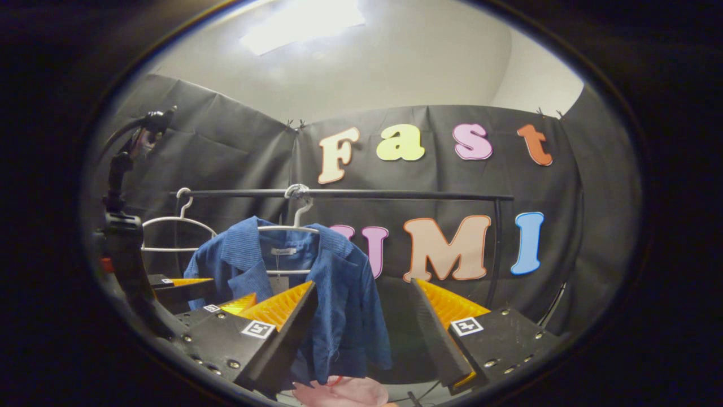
Between the surface at x=363, y=292 and the surface at x=380, y=243, the one lying at greater depth is the surface at x=380, y=243.
When the surface at x=421, y=141 and the surface at x=212, y=202 are compared by distance to the camera, the closer is the surface at x=212, y=202.
For the surface at x=442, y=255 versus the surface at x=380, y=135, closer to the camera is the surface at x=442, y=255.
distance from the surface at x=363, y=292 to the surface at x=442, y=255 is roughly 366 mm
The surface at x=405, y=203 sits 735 mm from the camera.
